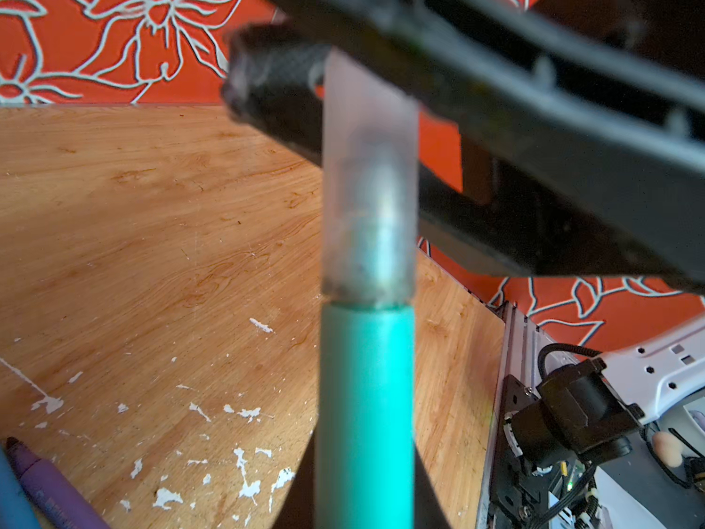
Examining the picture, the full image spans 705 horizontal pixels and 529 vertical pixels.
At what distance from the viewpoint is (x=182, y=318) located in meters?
0.324

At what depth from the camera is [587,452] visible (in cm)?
34.1

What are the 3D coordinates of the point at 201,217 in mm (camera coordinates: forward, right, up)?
(425, -203, 61)

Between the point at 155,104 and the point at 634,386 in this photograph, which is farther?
the point at 155,104

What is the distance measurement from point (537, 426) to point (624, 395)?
0.326 ft

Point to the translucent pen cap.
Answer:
[368,182]

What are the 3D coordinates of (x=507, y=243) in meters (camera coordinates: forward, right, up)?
(0.079, 0.039, 0.005)

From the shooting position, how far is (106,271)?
12.52 inches

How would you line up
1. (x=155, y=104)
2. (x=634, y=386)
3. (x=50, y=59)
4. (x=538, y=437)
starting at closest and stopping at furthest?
(x=634, y=386), (x=538, y=437), (x=50, y=59), (x=155, y=104)

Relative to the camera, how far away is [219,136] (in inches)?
22.55

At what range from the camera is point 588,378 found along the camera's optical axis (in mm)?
349

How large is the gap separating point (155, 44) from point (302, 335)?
512 mm

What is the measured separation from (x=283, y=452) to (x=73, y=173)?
38.2 centimetres

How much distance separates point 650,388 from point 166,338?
1.538ft

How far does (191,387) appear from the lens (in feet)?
0.945

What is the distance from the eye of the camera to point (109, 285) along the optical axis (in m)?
0.311

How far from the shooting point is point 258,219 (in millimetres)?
475

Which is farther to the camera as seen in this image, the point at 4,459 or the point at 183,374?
the point at 183,374
